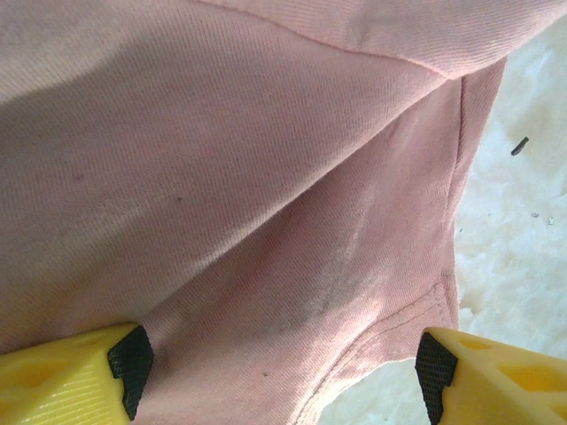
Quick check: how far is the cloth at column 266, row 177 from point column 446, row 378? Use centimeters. I get 6.4 cm.
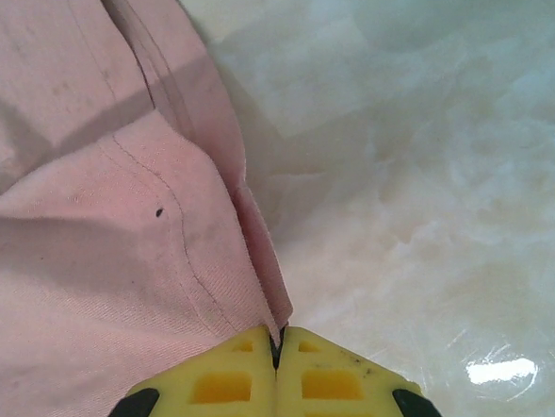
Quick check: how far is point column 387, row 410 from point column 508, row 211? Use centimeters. I get 10.7 cm.
